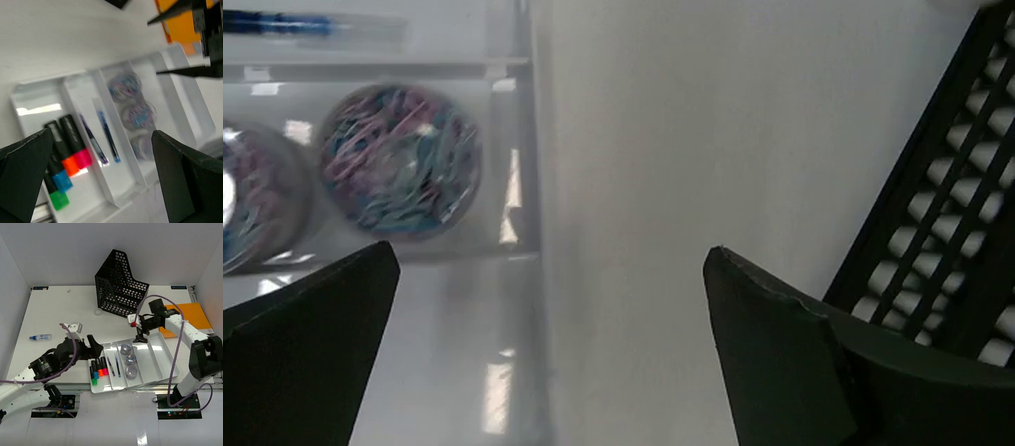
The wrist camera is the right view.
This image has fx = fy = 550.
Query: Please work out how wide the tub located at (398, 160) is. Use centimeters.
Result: 5.8
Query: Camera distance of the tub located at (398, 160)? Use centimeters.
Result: 19.8
